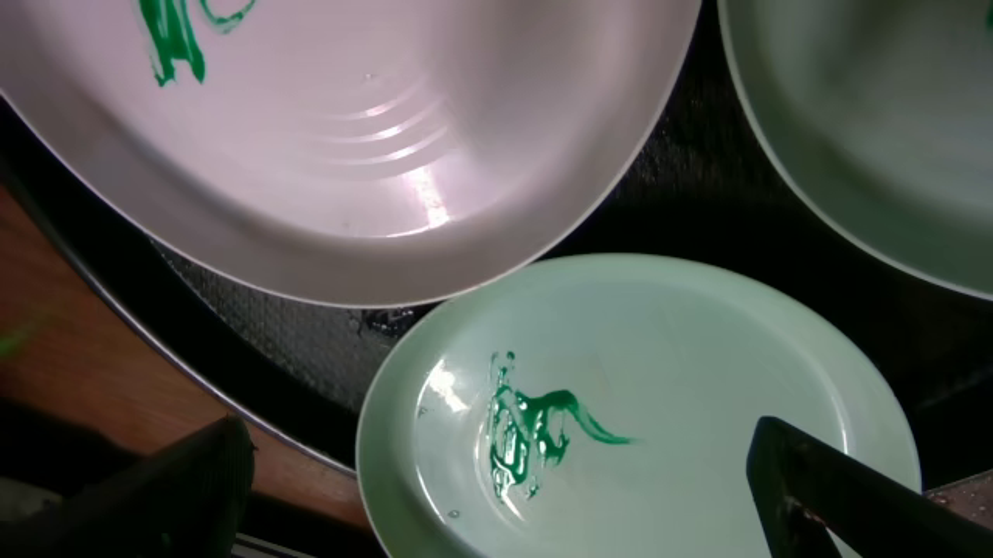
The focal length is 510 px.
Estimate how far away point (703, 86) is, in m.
0.134
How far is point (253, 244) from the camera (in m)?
0.172
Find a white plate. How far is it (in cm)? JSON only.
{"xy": [359, 141], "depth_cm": 15.4}
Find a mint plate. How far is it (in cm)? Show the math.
Pixel: (653, 388)
Edge pixels: (363, 406), (899, 406)
Apparent span = 899 − 363 = 536 px
Real span ≈ 16.9 cm
Depth = focal length × real span / apparent span = 510 × 16.9 / 536 = 16.1 cm
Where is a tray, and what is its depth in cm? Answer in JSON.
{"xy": [233, 303], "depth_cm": 20.1}
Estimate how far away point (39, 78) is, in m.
0.144
